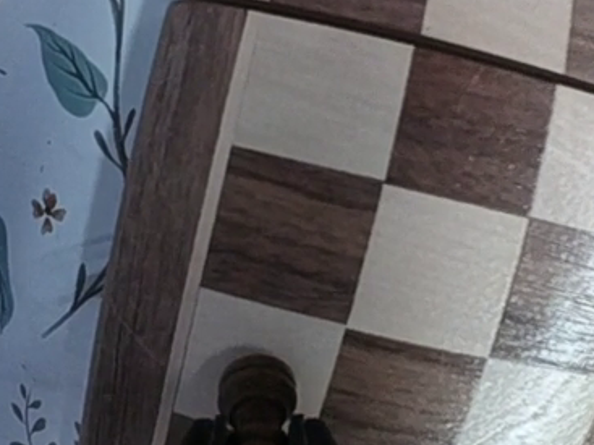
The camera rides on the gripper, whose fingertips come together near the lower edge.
Along the approach vector, what's the offset from the TCP to the board seen at 476,123?
0.033 m

Give the lateral move that would center the gripper on the board seen at 476,123.
0.042 m to the right

